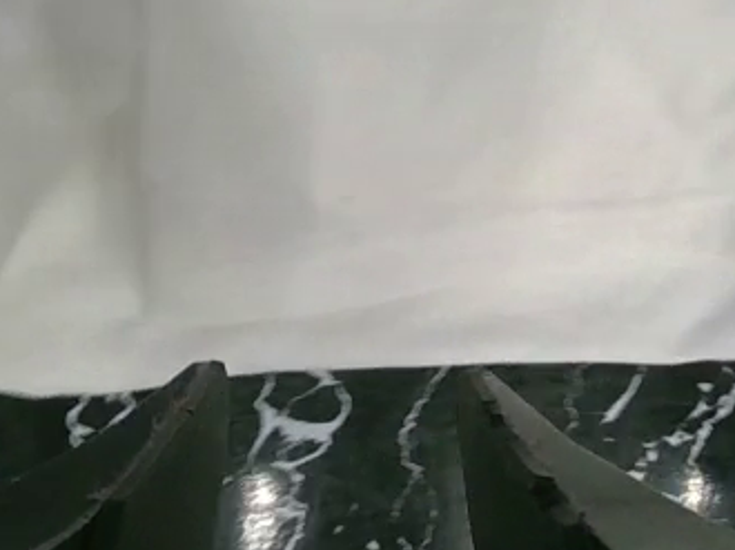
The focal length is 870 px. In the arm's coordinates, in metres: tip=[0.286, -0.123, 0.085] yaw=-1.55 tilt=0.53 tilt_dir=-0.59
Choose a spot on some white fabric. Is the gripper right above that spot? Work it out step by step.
White fabric: pixel (346, 56)
Spot straight below the gripper: (262, 253)
Error right in the picture ≈ 0.021 m
Error up in the picture ≈ 0.044 m
Picture right, in the arm's axes = (cos(yaw), sin(yaw)) = (cos(-1.55), sin(-1.55)) = (0.021, -1.000)
Picture up, in the arm's axes = (-sin(yaw), cos(yaw)) = (1.000, 0.021)
Move = error right · picture right + error up · picture up = 0.021 · (0.021, -1.000) + 0.044 · (1.000, 0.021) = (0.044, -0.020) m
Target = tip + move = (0.286, -0.123) + (0.044, -0.020) = (0.330, -0.143) m
Length of the move = √(0.044² + (-0.020)²) = 0.048 m
Lined up (within 0.02 m)? 0.048 ≥ 0.02, so no
